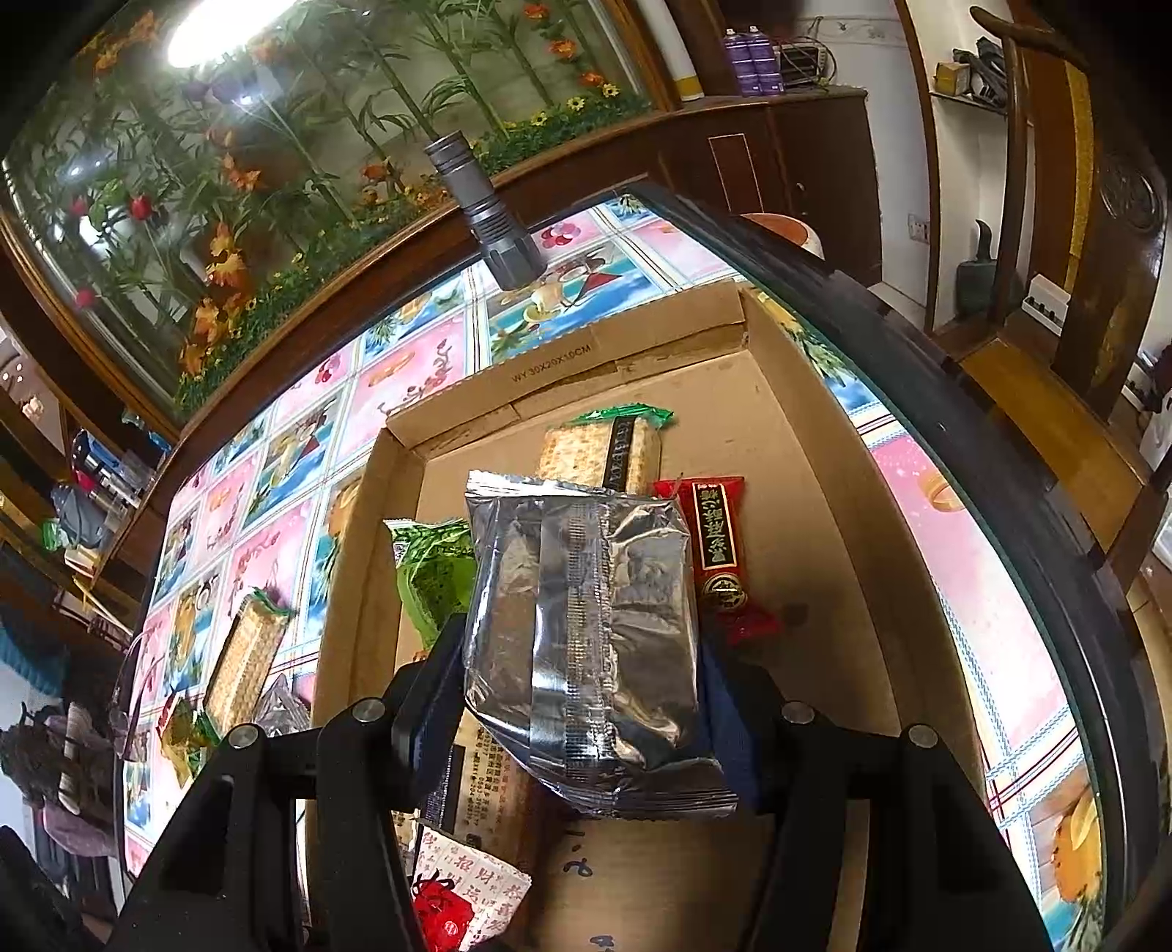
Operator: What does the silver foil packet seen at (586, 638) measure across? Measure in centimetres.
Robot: 5.7
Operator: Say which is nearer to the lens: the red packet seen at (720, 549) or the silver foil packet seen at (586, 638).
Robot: silver foil packet
